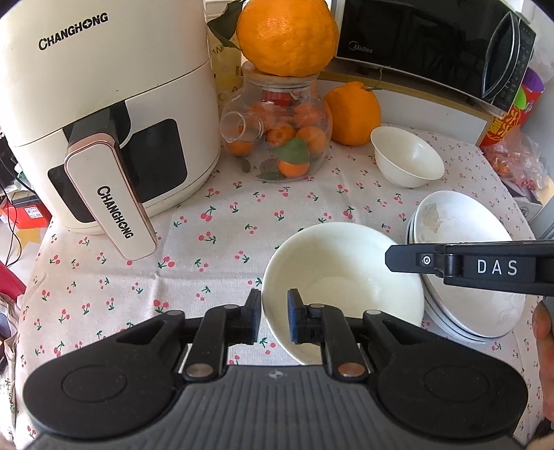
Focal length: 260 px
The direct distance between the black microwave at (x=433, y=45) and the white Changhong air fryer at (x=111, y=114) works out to 460 millimetres.
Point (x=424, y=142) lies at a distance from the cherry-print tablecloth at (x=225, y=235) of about 293 millimetres.
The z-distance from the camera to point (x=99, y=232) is 231 millimetres.
